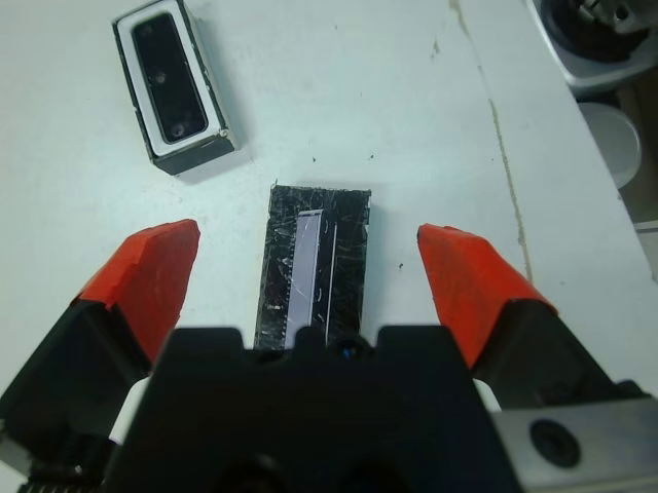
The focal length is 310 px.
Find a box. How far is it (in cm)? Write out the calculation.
Pixel: (221, 135)
Endpoints: (131, 99), (209, 72)
Size in the image = √((209 − 131)² + (99 − 72)²) = 83 px
Real size ≈ 5.1 cm
Distance from the camera = focal length × real size ÷ size in the image = 310 × 5.1 ÷ 83 = 19.0 cm
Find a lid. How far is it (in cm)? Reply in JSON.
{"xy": [314, 271], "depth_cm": 16.4}
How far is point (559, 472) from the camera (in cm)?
4.1
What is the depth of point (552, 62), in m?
0.18
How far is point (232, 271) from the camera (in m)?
0.20
